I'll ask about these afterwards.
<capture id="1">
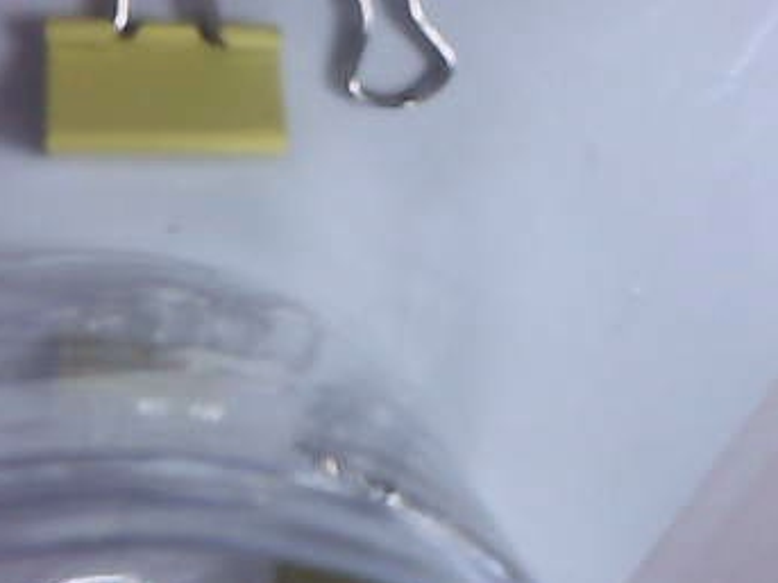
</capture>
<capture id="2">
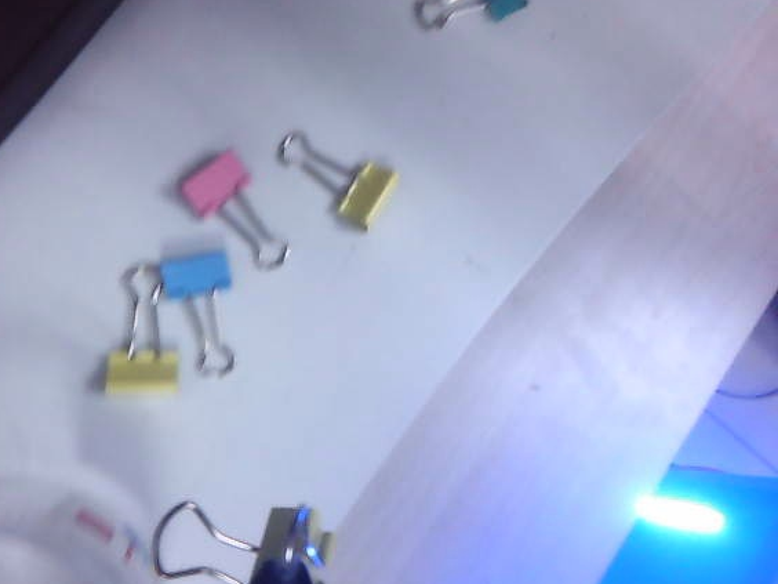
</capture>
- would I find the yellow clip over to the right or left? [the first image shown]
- Left.
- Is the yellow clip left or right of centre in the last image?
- Left.
